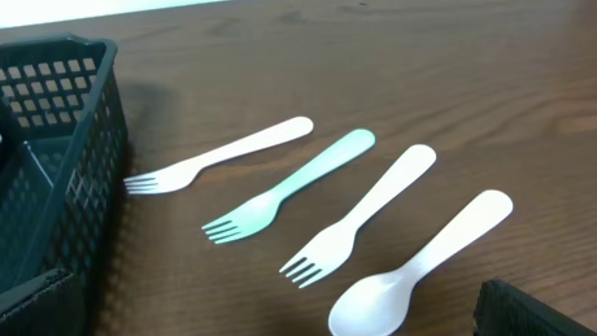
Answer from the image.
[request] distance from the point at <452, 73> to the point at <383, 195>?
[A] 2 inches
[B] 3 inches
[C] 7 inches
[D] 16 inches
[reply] C
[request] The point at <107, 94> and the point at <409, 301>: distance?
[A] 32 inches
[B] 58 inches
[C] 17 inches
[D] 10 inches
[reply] D
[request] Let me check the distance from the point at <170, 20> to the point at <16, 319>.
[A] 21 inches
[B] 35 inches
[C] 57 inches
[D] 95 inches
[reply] A
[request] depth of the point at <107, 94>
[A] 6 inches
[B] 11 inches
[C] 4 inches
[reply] B
